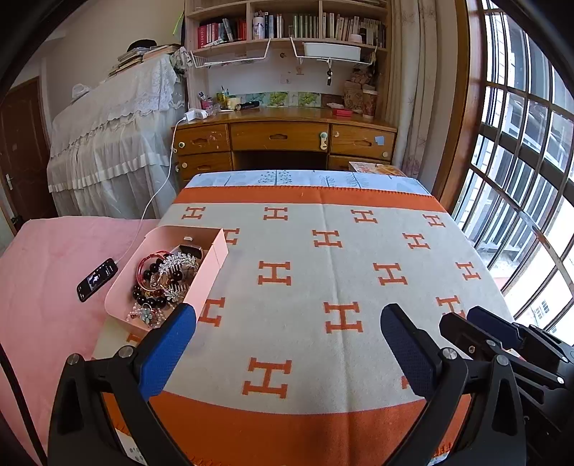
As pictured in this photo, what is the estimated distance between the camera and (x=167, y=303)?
0.862 feet

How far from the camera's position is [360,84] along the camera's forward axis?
1.080 meters

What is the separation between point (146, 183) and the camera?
1.081 metres

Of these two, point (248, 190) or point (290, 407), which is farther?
point (248, 190)

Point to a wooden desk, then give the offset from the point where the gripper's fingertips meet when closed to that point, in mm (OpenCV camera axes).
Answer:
(287,140), offset (8, -537, 866)

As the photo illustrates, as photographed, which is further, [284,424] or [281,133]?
[281,133]

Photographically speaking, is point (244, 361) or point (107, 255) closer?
point (244, 361)

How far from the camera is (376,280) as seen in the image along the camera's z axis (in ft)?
0.975

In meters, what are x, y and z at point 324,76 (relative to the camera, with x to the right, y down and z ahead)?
(0.255, -1.116, 1.148)

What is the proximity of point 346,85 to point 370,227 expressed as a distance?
1.251 meters

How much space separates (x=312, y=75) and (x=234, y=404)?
1.634 m

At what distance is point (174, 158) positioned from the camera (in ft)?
3.594

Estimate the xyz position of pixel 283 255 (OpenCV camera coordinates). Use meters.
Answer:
(-0.003, 0.018, 0.339)

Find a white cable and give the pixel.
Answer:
(147, 207)

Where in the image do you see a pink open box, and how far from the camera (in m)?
[212, 262], 0.289 m

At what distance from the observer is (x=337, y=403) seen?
6.96 inches

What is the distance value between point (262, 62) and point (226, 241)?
142.6cm

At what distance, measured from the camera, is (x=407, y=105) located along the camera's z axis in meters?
0.776

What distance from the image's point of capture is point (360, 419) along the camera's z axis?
0.160m

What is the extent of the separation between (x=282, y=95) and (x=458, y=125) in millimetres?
1128
